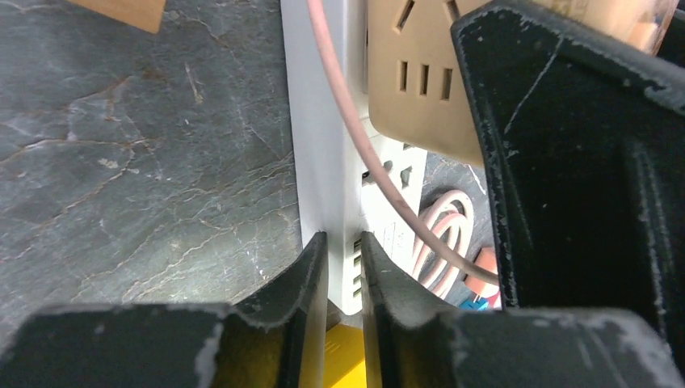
### Distance of the spot at pixel [584, 124] from the lens? Measure in cm. Format: JSON
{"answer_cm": 5.7}

### For my depth test, please say which of the spot at pixel [564, 229] and the spot at pixel [144, 115] is the farther object. Format: JSON
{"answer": "spot at pixel [144, 115]"}

### Tell me how far into the scene the spot at pixel [430, 27] sits, measured from the camera. Measure in cm. Format: JSON
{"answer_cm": 8.2}

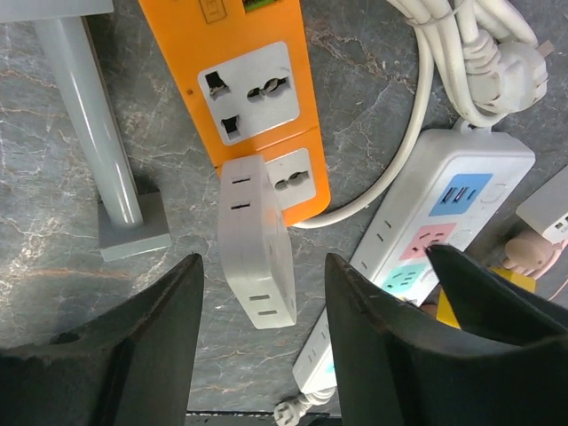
### Distance of the spot at pixel [28, 77] from the lens? Measure in cm. Format: JSON
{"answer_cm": 13.9}

### For my depth test, please say which of the spot at pixel [280, 364] and the spot at pixel [224, 300] is the farther object. Format: JSON
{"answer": "spot at pixel [280, 364]"}

### Tell me how far into the scene the spot at pixel [60, 188] sits, measured from the camera. Measure in cm. Format: JSON
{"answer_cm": 17.5}

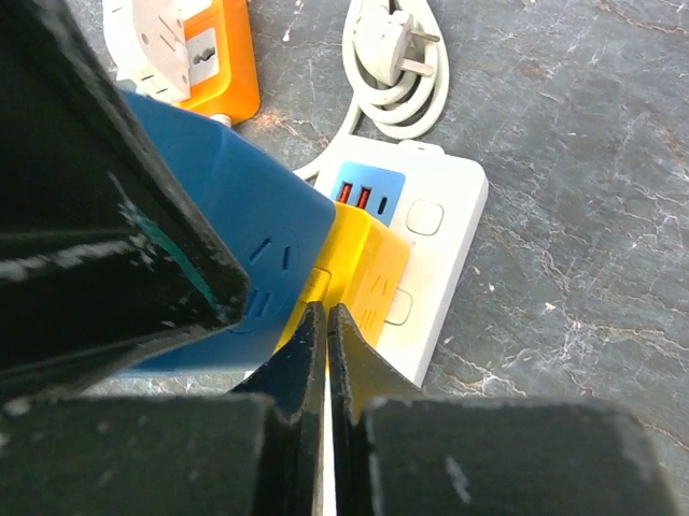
### Distance of the spot at pixel [533, 60] from the lens? Measure in cm. Format: JSON
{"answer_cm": 23.3}

### For my depth test, please say which of the spot at pixel [472, 471] and the spot at pixel [678, 246] is the farther object. Format: JSON
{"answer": "spot at pixel [678, 246]"}

### Tell me how far into the scene the spot at pixel [31, 385] sits, measured from the camera. Measure in cm. Format: JSON
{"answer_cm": 6.7}

